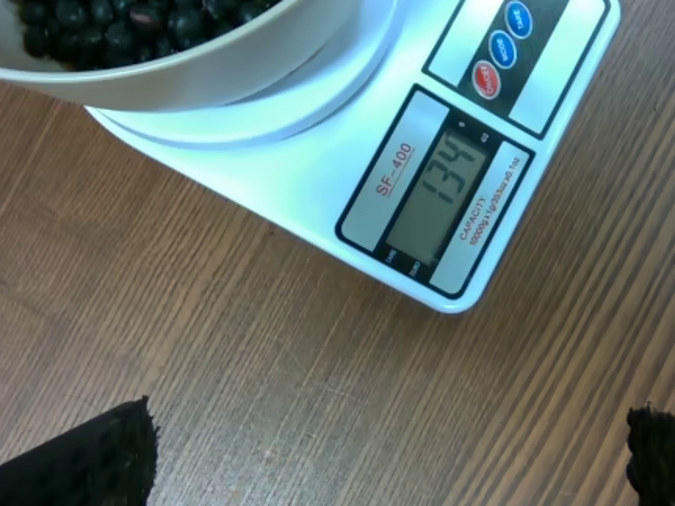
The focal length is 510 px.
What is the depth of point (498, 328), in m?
0.215
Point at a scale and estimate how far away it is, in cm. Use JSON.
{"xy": [387, 152], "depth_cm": 19.8}
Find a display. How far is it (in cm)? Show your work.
Position in the image: (445, 182)
Endpoints: (409, 255), (467, 140)
Span in pixels = sqrt((467 - 409)^2 + (255 - 140)^2) = 129 px
Actual span ≈ 5.1 cm
Distance = focal length * actual span / span in pixels = 510 * 5.1 / 129 = 20.2 cm
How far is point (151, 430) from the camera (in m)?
0.094
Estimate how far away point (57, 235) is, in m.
0.218
